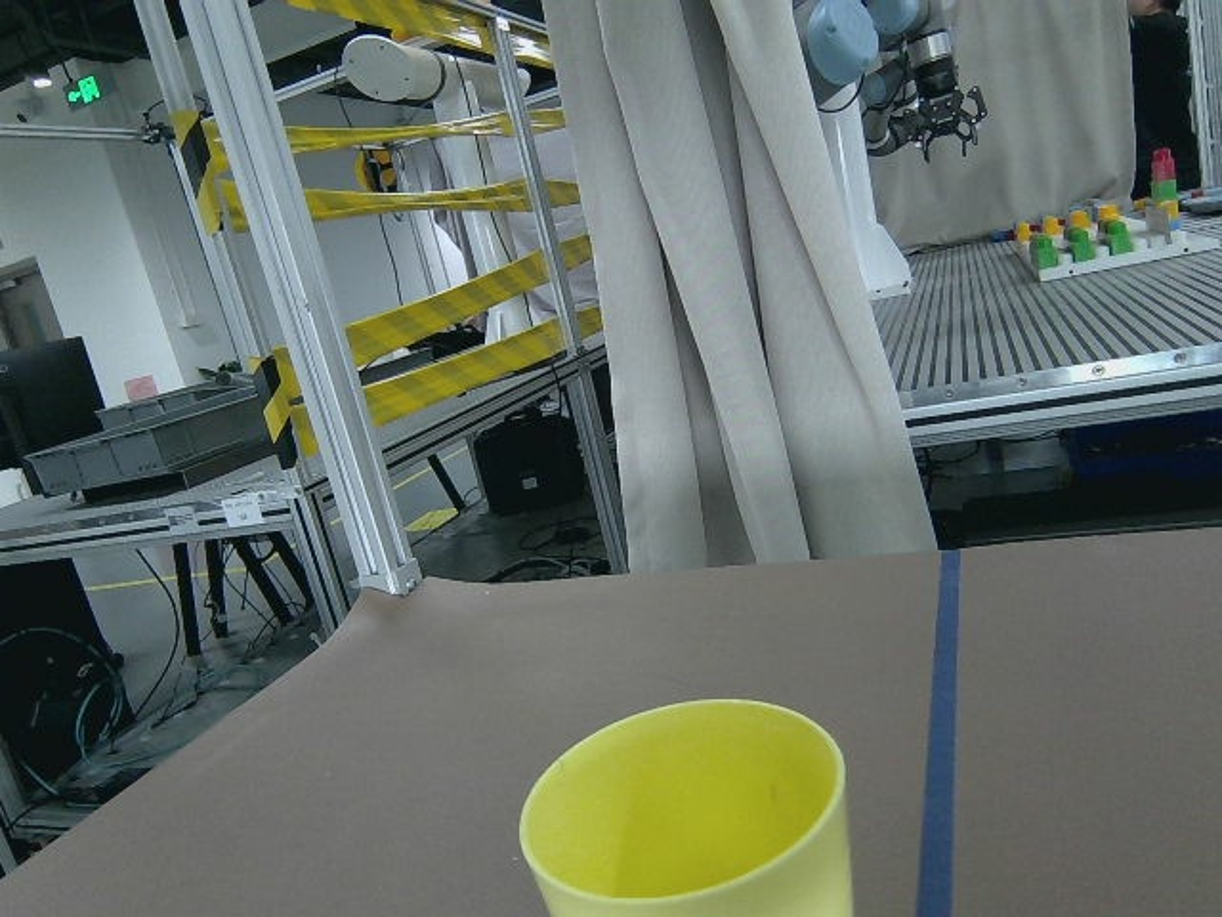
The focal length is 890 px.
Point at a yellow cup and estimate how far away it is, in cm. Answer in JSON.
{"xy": [697, 807], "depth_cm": 24.4}
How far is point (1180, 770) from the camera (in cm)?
30.3
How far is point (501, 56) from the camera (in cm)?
237.0
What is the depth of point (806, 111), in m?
0.996
